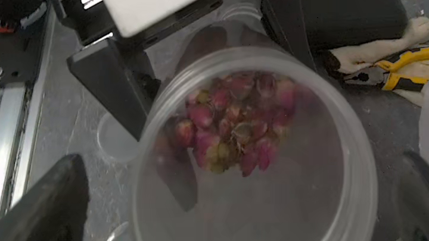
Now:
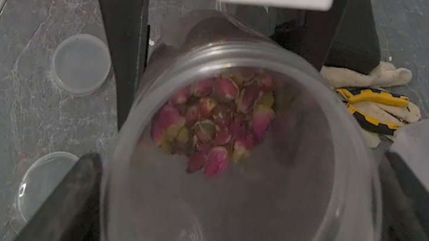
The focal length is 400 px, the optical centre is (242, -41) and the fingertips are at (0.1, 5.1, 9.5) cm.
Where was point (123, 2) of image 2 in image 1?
[106, 75]
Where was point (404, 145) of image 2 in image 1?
out of view
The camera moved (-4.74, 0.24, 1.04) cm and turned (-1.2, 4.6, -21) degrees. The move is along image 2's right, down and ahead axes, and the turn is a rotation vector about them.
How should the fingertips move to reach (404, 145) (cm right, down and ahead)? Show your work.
Same point in image 1: out of view, so can't triangulate
Depth: about 29.0 cm
Right of the camera: about 11.7 cm
Down from the camera: about 12.6 cm
Offset = (right, down, depth) - fingertips = (11.7, 12.6, 29.0) - (0.1, 5.1, 9.5) = (11.6, 7.5, 19.5) cm
If I closed now, would that point be between the fingertips? no
